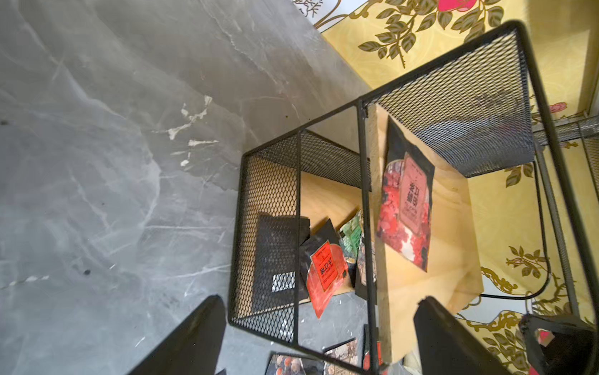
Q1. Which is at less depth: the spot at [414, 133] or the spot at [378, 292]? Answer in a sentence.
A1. Weighing the spot at [414, 133] against the spot at [378, 292] for camera distance, the nearer is the spot at [378, 292].

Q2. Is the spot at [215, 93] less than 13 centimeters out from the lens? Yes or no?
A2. no

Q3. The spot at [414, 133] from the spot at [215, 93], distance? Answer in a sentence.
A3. A straight line from the spot at [414, 133] to the spot at [215, 93] would be 20.9 centimeters long.

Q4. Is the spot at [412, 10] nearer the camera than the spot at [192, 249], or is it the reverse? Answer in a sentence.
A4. Comparing the spot at [412, 10] with the spot at [192, 249], the nearer to the camera is the spot at [192, 249].

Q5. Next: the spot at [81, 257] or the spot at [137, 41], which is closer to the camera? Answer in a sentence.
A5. From the camera's viewpoint, the closer of the spot at [81, 257] and the spot at [137, 41] is the spot at [81, 257].

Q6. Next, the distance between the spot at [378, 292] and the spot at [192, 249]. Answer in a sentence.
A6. The real-world distance between the spot at [378, 292] and the spot at [192, 249] is approximately 16.9 centimeters.

